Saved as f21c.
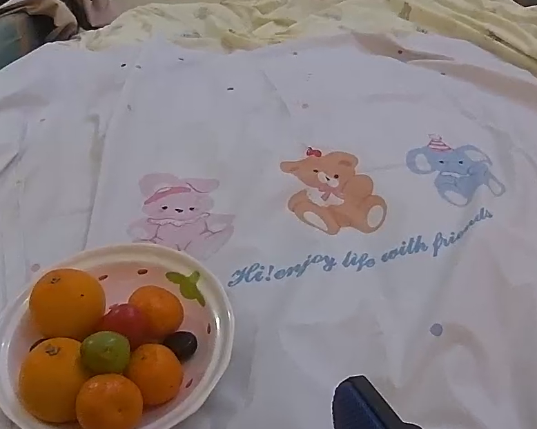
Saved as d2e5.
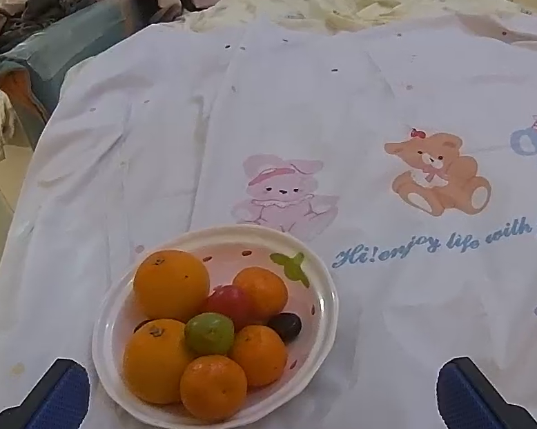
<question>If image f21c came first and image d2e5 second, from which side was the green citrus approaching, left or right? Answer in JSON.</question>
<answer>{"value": "left"}</answer>
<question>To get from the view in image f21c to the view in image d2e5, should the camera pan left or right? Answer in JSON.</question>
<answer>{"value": "left"}</answer>
